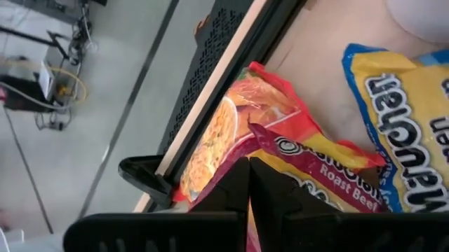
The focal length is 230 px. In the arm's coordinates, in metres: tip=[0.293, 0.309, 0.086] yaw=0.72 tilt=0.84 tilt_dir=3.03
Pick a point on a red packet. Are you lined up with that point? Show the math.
Red packet: at (280, 146)
Spot straight below the gripper: (297, 171)
Offset right in the image: about 0.001 m
Offset up in the image: about 0.014 m
Image right, in the arm's axes = (cos(yaw), sin(yaw)) = (cos(0.72), sin(0.72)) = (0.752, 0.659)
Image up, in the arm's axes = (-sin(yaw), cos(yaw)) = (-0.659, 0.752)
Move = offset right * image right + offset up * image up = 0.001 * (0.752, 0.659) + 0.014 * (-0.659, 0.752) = (-0.008, 0.011) m
Goal = tip + move = (0.293, 0.309) + (-0.008, 0.011) = (0.285, 0.320) m
Distance to move = sqrt((-0.008)^2 + 0.011^2) = 0.014 m
Lined up (within 0.02 m)? 0.014 < 0.02, so yes
